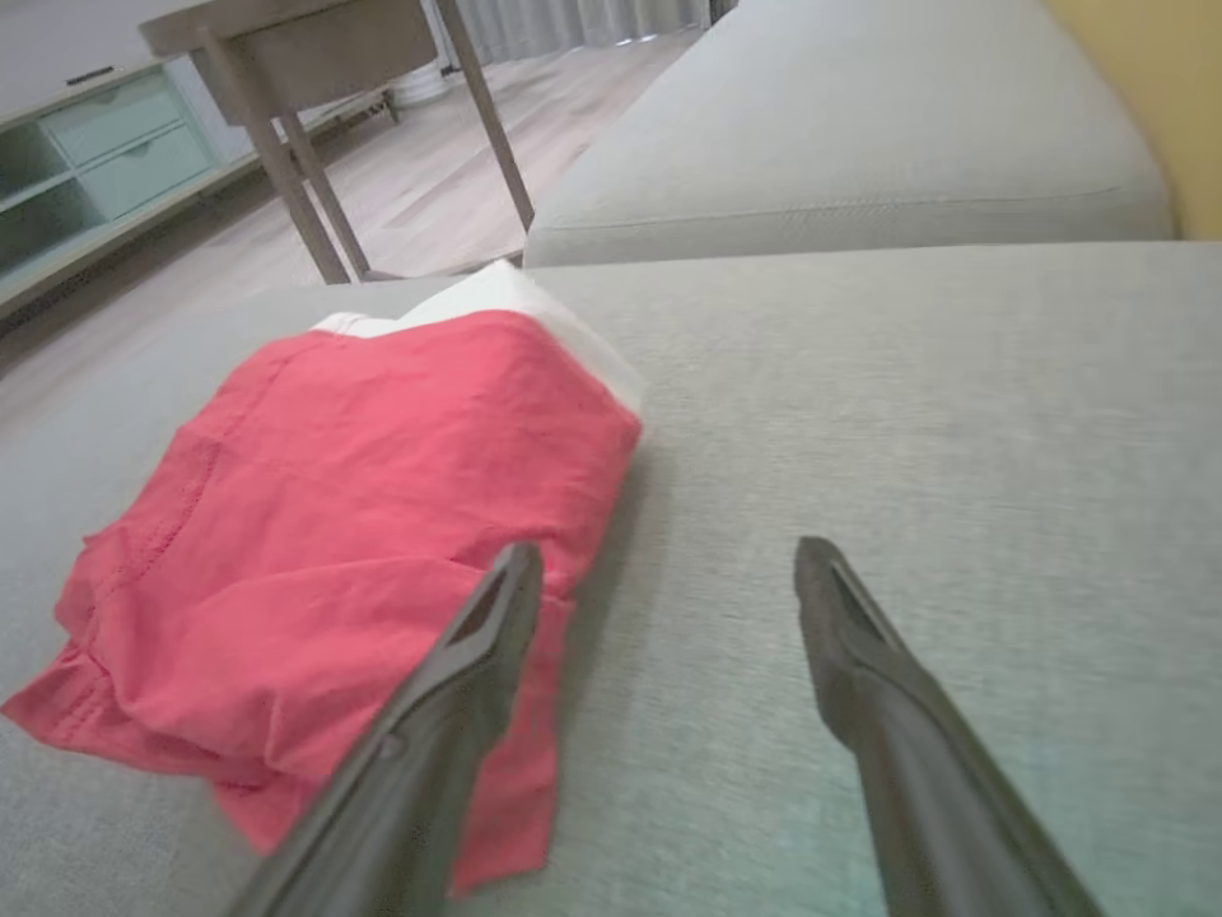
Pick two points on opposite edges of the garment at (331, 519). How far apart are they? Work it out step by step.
Physical span ≈ 14.9 cm
Edges: (259, 846), (372, 338)
Span in the image = √((372 − 259)² + (846 − 338)²) = 520 px
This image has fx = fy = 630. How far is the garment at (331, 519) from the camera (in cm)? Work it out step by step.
Depth = focal length × physical span / span in the image = 630 × 14.9 / 520 = 18.1 cm
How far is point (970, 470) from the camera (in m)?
0.203
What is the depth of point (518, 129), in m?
2.292
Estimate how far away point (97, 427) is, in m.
0.382
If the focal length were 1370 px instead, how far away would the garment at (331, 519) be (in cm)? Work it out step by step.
Depth = focal length × physical span / span in the image = 1370 × 14.9 / 520 = 39.3 cm
